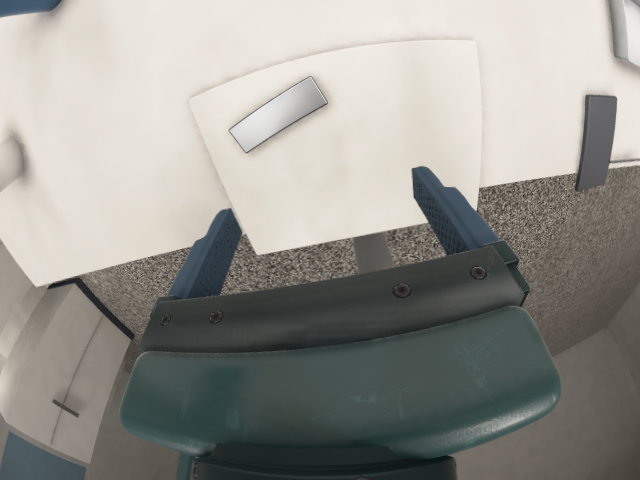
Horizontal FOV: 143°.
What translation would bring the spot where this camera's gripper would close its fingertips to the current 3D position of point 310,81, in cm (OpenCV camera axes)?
(-0.9, -10.8, 3.4)

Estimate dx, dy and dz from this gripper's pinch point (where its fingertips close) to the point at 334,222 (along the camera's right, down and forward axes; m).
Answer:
(0.015, 0.004, 0.132)

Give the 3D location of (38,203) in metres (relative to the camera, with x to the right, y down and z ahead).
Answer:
(-0.505, -0.066, 0.256)

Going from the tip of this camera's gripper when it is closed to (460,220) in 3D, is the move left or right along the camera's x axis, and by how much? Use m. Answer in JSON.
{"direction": "right", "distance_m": 0.055}

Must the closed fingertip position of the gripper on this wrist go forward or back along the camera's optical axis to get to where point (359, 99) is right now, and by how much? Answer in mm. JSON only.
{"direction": "forward", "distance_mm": 50}

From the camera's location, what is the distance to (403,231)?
141.4 cm

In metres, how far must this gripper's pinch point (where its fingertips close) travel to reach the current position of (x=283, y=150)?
0.11

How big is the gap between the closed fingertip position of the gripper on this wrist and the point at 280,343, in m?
0.11

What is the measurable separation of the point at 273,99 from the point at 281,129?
0.03 meters

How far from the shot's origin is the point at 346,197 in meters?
0.26

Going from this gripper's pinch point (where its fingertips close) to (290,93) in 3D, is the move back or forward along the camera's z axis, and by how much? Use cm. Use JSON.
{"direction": "forward", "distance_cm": 4.0}

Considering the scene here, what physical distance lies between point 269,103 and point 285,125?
0.03 metres

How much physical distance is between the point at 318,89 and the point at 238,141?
0.09 meters

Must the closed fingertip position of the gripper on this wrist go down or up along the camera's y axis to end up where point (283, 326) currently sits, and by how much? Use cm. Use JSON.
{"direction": "down", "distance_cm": 4.4}

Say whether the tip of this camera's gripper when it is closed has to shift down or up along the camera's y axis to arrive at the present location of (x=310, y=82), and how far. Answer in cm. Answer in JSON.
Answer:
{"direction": "up", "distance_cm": 10.7}

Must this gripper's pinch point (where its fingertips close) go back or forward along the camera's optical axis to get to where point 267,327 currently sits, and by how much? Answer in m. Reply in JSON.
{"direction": "back", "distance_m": 0.091}

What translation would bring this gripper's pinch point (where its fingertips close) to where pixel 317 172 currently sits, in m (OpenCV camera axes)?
(-0.003, -0.043, 0.095)

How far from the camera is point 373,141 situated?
22.6cm

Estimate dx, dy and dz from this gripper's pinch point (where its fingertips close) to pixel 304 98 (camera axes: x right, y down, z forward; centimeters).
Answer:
(-1.4, -9.6, 4.3)

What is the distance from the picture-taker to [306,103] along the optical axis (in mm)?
197
